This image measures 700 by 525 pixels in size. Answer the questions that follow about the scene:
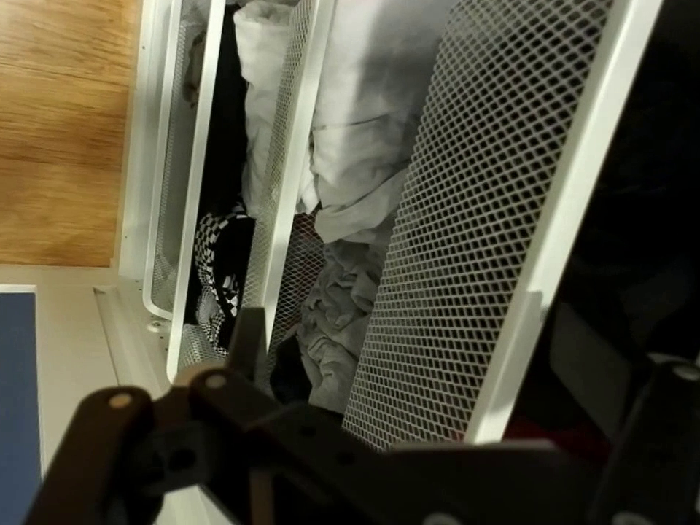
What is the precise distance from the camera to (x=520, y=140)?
7.79 inches

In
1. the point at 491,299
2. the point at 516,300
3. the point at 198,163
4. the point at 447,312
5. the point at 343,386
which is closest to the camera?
the point at 516,300

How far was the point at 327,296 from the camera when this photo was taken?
1.608 feet

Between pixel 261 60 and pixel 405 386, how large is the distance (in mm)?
324

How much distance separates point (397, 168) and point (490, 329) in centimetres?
19.8

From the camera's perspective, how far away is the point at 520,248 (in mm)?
195

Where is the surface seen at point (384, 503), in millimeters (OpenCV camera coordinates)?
(5, 33, 73)

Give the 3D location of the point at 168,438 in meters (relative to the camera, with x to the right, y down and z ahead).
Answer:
(-0.038, 0.037, 0.108)

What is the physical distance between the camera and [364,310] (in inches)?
17.87

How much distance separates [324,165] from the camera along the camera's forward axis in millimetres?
356

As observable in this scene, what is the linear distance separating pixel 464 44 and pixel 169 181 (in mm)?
501

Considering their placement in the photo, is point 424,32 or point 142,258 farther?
point 142,258

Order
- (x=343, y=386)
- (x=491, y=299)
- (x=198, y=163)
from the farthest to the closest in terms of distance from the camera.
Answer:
(x=198, y=163) → (x=343, y=386) → (x=491, y=299)

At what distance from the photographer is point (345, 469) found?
0.082 metres

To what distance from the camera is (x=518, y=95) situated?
20.3 centimetres

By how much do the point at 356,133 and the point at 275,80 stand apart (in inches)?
6.04

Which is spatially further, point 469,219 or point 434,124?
point 434,124

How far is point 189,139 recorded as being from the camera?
0.684 meters

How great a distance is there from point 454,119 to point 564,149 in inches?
3.57

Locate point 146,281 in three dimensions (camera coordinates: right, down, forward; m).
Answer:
(-0.277, 0.026, 0.708)

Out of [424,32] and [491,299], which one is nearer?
[491,299]

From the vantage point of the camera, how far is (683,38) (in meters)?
0.241

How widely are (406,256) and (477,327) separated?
0.074 metres
